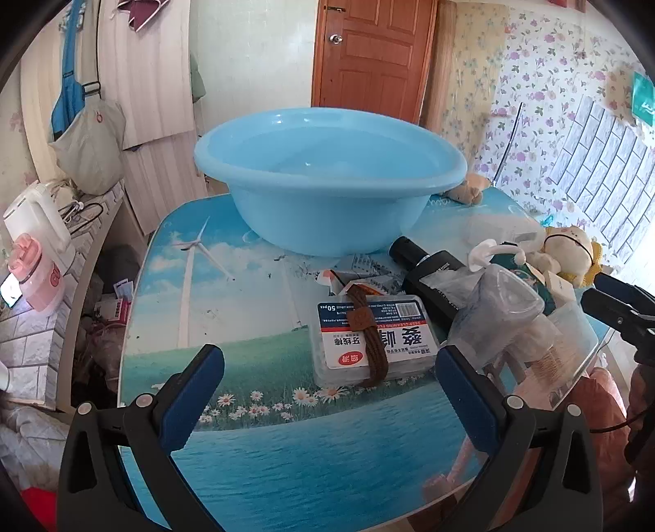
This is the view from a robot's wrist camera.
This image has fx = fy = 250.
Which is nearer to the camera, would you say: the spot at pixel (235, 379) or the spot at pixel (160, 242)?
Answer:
The spot at pixel (235, 379).
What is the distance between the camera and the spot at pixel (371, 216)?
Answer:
Roughly 6.3 inches.
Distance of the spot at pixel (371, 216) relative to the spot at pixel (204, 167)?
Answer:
Roughly 4.6 inches.
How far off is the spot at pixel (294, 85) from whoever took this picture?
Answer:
Roughly 47.2 inches.
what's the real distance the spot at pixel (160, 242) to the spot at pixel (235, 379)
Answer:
Roughly 7.2 inches.
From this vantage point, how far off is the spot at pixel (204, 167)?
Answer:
Roughly 5.6 inches.
